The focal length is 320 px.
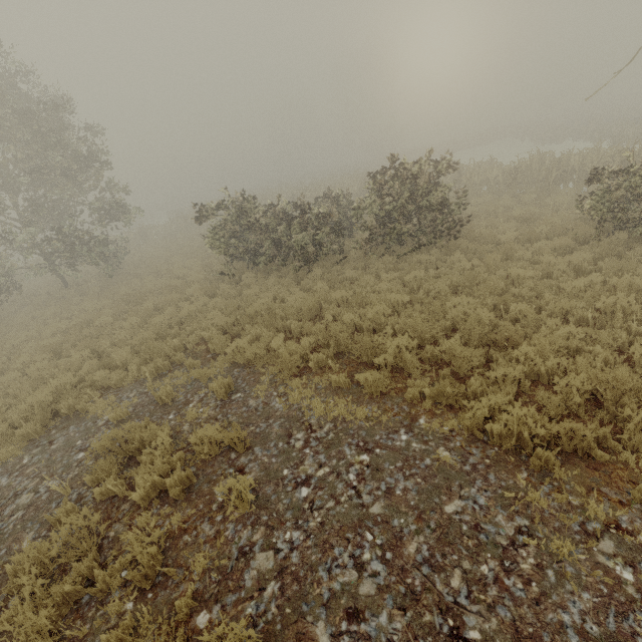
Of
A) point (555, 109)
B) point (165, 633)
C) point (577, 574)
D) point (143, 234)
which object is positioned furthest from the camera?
point (555, 109)

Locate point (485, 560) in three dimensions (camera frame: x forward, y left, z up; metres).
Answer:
(3.62, -1.85, -2.69)

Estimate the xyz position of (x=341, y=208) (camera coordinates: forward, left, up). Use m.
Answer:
(15.40, -0.99, 5.41)

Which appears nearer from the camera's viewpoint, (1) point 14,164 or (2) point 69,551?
(2) point 69,551

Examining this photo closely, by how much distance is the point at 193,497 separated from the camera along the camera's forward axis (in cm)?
515

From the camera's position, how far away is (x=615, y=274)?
7.68 metres

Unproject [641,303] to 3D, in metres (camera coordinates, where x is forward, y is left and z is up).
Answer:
(6.84, -6.83, 0.37)

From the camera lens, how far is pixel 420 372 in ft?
21.4

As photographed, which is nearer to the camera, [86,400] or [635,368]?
[635,368]

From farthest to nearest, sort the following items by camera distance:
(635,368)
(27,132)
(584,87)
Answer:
(584,87) > (27,132) > (635,368)

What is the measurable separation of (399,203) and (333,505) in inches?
381

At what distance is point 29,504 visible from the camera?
573cm

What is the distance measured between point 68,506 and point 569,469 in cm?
750

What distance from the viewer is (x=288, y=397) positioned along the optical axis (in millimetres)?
6797

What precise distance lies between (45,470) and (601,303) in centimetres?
1155

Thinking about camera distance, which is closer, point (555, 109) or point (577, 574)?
point (577, 574)

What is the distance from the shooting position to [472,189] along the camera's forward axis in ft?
60.1

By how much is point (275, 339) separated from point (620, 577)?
22.5 ft

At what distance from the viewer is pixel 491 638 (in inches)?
121

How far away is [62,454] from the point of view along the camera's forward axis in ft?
22.0

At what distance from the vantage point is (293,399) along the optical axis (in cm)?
662

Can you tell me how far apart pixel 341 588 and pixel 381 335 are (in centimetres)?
504

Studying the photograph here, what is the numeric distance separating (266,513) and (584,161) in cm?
2178
